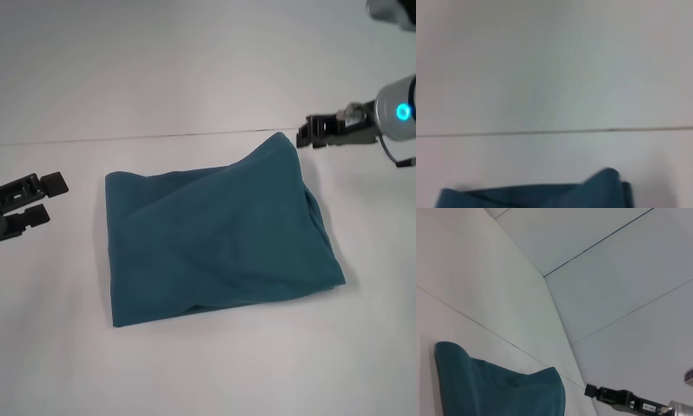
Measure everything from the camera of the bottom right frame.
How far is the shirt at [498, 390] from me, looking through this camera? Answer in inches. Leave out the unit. 16.6
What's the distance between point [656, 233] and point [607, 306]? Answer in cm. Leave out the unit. 35.5
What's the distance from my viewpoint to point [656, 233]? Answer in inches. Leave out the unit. 41.9
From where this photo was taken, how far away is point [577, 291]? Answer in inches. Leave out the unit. 44.4
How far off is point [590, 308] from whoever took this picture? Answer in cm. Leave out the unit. 106.9
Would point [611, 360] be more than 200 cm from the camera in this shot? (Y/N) N.
